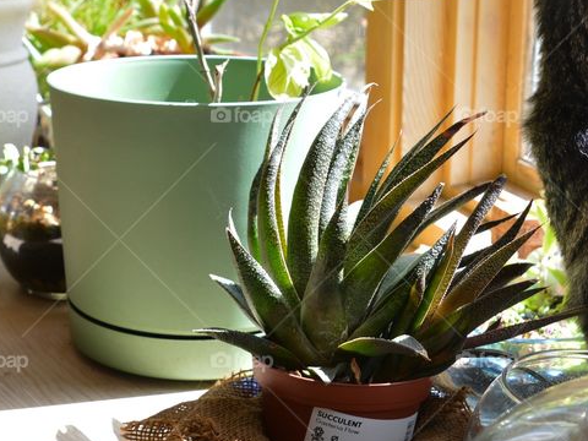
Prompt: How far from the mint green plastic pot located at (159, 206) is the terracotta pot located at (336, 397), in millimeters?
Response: 201

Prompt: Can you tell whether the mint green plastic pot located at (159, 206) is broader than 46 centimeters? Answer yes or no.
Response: No.

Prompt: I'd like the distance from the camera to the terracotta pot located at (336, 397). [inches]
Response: 36.8

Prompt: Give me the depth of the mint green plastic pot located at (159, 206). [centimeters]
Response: 107.2

